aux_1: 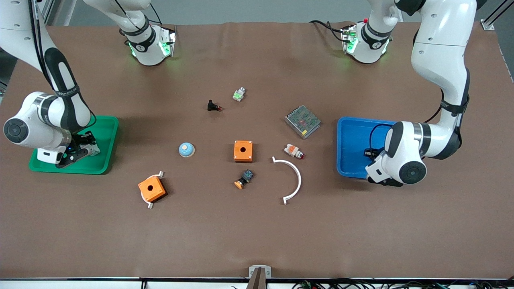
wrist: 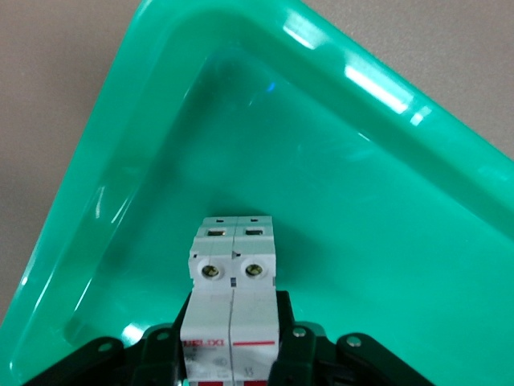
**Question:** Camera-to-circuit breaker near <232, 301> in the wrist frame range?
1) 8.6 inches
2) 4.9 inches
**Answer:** 2

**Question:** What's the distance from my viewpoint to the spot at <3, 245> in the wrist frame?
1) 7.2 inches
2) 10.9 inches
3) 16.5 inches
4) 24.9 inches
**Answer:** 1

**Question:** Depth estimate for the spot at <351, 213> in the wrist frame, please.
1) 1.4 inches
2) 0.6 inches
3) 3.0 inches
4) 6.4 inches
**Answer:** 4

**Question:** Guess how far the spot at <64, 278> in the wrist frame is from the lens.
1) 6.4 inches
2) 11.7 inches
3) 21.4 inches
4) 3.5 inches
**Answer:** 1

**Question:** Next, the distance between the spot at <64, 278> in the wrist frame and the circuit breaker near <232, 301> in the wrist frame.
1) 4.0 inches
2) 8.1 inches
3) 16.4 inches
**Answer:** 1

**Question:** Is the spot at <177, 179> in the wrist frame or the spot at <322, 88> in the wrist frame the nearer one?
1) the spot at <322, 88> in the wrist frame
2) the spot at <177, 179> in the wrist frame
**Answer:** 1

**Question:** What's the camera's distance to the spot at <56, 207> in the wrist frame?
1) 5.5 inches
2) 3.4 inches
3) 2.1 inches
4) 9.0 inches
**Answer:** 1

